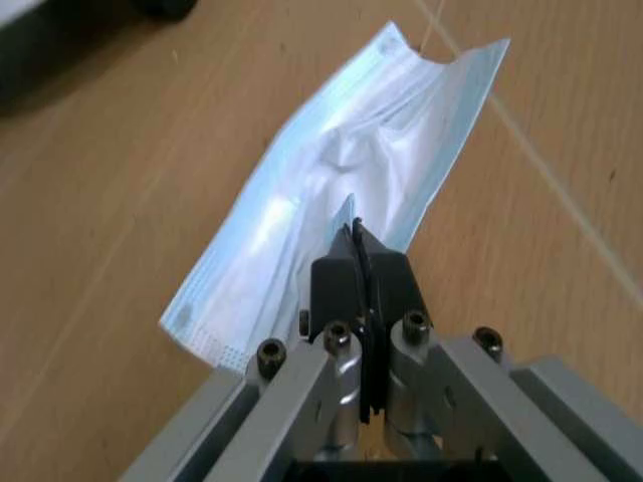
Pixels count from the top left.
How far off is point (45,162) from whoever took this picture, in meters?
Along the camera's viewing axis, point (45,162) is 0.266 metres out.
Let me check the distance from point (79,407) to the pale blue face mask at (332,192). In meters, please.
The Euclidean distance from point (79,407) to the pale blue face mask at (332,192) measures 0.160 metres.
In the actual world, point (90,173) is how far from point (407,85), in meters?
A string stretched from point (90,173) to point (407,85) would measure 0.234 metres.
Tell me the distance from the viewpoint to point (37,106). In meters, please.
Looking through the camera, point (37,106) is about 0.304 metres away.
